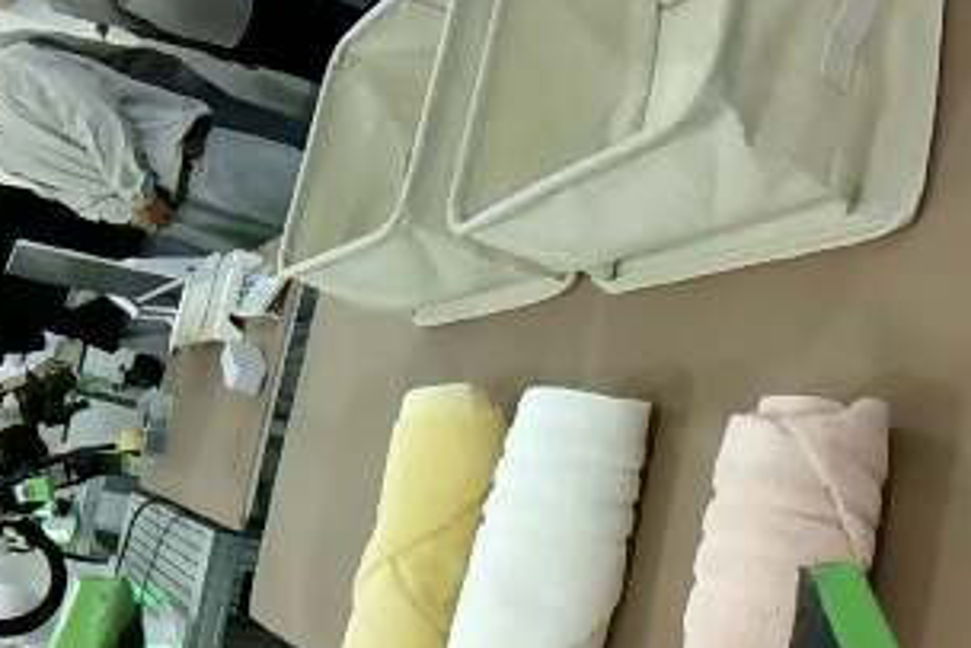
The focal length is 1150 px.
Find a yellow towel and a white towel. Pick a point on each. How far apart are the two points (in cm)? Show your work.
Yellow towel: at (442, 442), depth ≈ 77.0 cm
White towel: at (541, 592), depth ≈ 60.1 cm
Gap in the image plane ≈ 8.5 cm
Depth gap = 77.0 − 60.1 = 16.9 cm
Total distance = √(gap in the image plane² + depth gap²) = √(8.5² + 16.9²) = 18.9 cm
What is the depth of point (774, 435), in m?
0.462
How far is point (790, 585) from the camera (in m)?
0.436
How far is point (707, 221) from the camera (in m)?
0.564
